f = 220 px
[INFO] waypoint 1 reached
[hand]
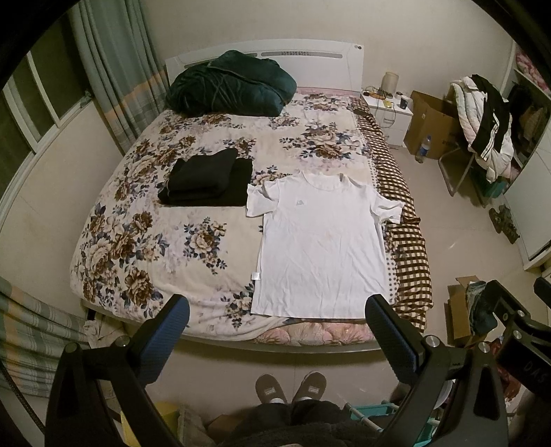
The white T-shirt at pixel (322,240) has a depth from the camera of seventy-six centimetres.
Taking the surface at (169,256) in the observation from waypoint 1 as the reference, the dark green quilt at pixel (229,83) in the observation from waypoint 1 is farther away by forty-one centimetres.
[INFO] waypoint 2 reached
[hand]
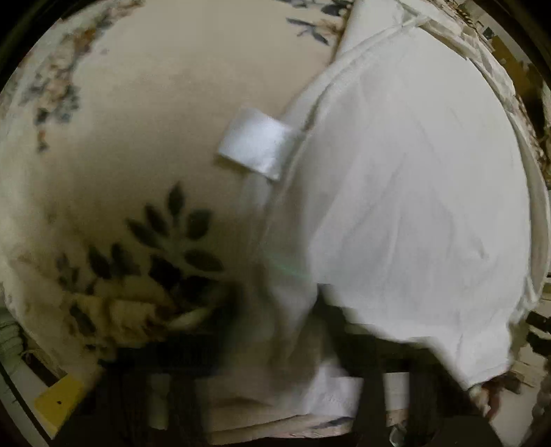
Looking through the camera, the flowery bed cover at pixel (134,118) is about nine centimetres away.
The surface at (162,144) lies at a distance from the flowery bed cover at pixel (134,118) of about three centimetres.
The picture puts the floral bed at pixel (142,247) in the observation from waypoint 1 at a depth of seventy-nine centimetres.
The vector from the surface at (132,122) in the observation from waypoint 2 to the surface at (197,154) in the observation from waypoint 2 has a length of five centimetres.
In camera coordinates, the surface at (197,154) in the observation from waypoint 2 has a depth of ten centimetres.
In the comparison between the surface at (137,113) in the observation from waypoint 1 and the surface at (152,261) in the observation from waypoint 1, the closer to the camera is the surface at (152,261) in the observation from waypoint 1.
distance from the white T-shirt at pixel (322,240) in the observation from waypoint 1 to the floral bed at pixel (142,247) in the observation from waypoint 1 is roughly seventy-five centimetres
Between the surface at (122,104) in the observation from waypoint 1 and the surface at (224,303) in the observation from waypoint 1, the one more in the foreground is the surface at (224,303) in the observation from waypoint 1.
